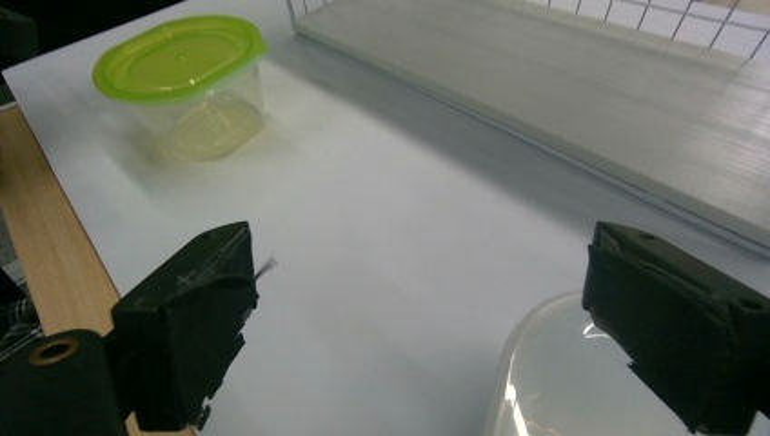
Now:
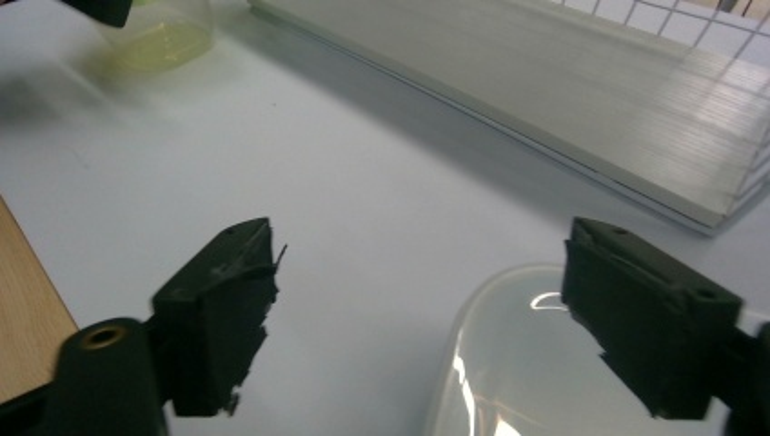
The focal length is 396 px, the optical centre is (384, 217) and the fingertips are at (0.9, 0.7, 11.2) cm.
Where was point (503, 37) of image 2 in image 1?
[544, 55]
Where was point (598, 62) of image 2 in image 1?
[644, 79]
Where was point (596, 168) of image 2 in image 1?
[644, 187]
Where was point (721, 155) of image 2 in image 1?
out of view
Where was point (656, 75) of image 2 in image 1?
[708, 90]
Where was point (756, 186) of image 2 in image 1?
out of view
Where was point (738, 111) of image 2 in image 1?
out of view
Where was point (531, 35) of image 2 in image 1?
[572, 52]
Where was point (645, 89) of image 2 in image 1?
[696, 105]
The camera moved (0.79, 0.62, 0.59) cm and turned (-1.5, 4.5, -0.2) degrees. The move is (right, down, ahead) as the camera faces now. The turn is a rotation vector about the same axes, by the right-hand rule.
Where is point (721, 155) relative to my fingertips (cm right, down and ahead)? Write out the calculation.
Same point in image 1: out of view, so can't triangulate
Depth by eye ≈ 21.6 cm
Right of the camera ≈ 18.6 cm
Down from the camera ≈ -3.4 cm
Offset = (right, down, depth) − fingertips = (18.6, -3.4, 21.6) − (0.9, 0.7, 11.2) = (17.7, -4.1, 10.4) cm
Would the fingertips close on that exact spot? no
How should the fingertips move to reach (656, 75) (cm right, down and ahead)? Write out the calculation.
Same point in image 1: (708, 90)
Lens distortion: small
With the camera's turn undone = (708, 90) rotated by (1.5, -4.5, 0.2) degrees = (662, 87)
Disparity in y = 87 − 75 = 12 px
Pixels from centre = 87 − 217 = -130 px
Depth = (focal length × move down − pixels from centre × move ahead) / disparity = (396 × 0.62 − (-130) × 0.59) / 12 = (245.52 − (-76.7)) / 12 = 322.22 / 12 = 26.9 cm
Right of the camera ≈ 18.7 cm
Down from the camera ≈ -9.8 cm
Offset = (right, down, depth) − fingertips = (18.7, -9.8, 26.9) − (0.9, 0.7, 11.2) = (17.8, -10.5, 15.7) cm
Would the fingertips close on that exact spot? no
